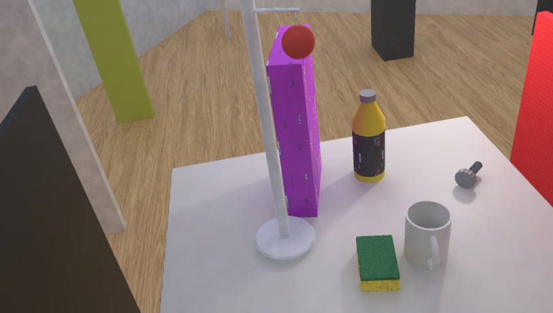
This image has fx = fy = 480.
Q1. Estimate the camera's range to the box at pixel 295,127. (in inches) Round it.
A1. 30

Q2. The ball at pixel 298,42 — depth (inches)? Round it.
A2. 21

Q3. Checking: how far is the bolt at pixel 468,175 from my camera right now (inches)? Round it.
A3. 34

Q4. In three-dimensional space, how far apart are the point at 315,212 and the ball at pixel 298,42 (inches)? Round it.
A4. 16

